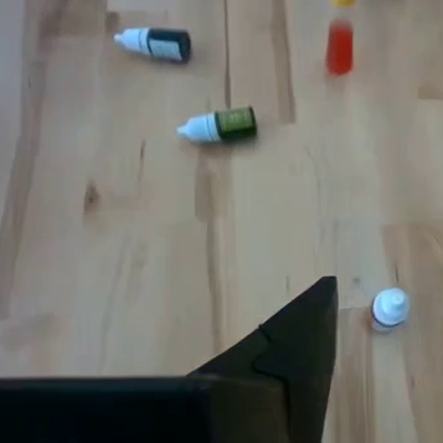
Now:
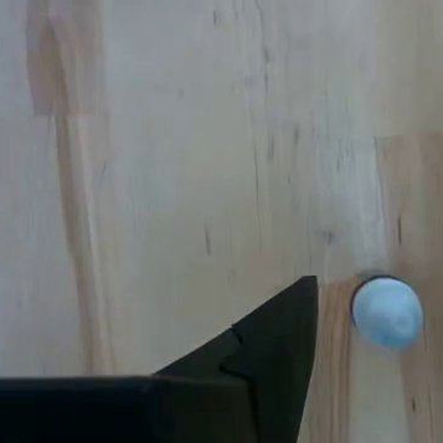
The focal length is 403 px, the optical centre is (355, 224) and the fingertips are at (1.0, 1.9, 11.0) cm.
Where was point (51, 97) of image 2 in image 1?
[206, 210]
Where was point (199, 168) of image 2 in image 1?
[283, 245]
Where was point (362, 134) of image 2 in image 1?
[373, 224]
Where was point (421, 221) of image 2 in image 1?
[409, 271]
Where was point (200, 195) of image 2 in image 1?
[283, 260]
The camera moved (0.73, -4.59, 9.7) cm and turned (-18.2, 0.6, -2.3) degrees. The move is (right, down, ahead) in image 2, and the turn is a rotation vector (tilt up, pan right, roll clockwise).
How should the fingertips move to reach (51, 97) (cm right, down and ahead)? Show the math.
Match in image 1: (206, 210)
Lens distortion: small
Corrected for the turn = (206, 210) rotated by (18.2, -0.6, 2.3) degrees = (194, 69)
Parallax in x = 194 - 51 = 143 px
Pixels from centre = 194 - 355 = -161 px
Depth = (focal length × move right - pixels from centre × move ahead) / parallax = (403 × 0.73 - (-161) × 9.7) / 143 = (294.19 - (-1561.7)) / 143 = 1855.89 / 143 = 13.0 cm
Right of the camera ≈ -10.0 cm
Down from the camera ≈ -4.1 cm
Offset = (right, down, depth) - fingertips = (-10.0, -4.1, 13.0) - (1.0, 1.9, 11.0) = (-11.0, -6.0, 2.0) cm
Would closing now pinch that exact spot? no
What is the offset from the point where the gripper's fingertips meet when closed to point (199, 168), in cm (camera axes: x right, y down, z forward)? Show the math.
Match in image 1: (283, 245)
Lens distortion: small
Corrected for the turn = (283, 245) rotated by (18.2, -0.6, 2.3) degrees = (278, 111)
Parallax in x = 278 - 199 = 79 px
Pixels from centre = 278 - 355 = -77 px
Depth = (focal length × move right - pixels from centre × move ahead) / parallax = (403 × 0.73 - (-77) × 9.7) / 79 = (294.19 - (-746.9)) / 79 = 1041.09 / 79 = 13.2 cm
Right of the camera = (x - centre x) × depth / focal length = (199 - 355) × 13.2 / 403 = -5.1 cm
Down from the camera = (y - centre y) × depth / focal length = (168 - 224) × 13.2 / 403 = -1.8 cm
Offset = (right, down, depth) - fingertips = (-5.1, -1.8, 13.2) - (1.0, 1.9, 11.0) = (-6.1, -3.7, 2.2) cm
Would closing now pinch that exact spot? no
